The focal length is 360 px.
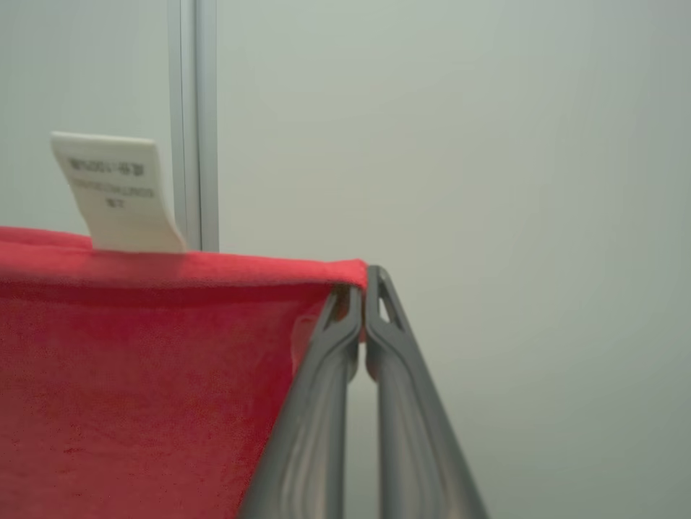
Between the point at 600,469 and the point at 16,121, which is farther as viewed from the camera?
the point at 600,469

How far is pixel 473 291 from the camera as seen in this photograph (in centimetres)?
56.4

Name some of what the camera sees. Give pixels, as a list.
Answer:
- garment (87, 360)

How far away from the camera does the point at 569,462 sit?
0.620m

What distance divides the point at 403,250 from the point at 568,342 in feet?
1.069

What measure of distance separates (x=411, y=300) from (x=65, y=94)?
0.615m

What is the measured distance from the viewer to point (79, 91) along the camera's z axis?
530mm

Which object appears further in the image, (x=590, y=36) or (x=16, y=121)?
(x=16, y=121)

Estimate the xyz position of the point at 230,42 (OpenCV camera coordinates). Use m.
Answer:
(-0.164, -0.310, 0.503)

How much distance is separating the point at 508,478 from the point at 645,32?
0.762m

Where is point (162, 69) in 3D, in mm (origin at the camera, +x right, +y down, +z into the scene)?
(-269, -278, 519)

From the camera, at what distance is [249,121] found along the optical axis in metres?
0.527

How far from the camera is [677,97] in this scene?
0.460 m

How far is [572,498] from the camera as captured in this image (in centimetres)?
63.5

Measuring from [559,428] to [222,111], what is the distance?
778mm

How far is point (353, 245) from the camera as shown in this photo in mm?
559

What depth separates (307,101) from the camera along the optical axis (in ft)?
1.679

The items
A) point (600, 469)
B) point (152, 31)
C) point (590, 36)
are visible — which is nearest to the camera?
point (590, 36)
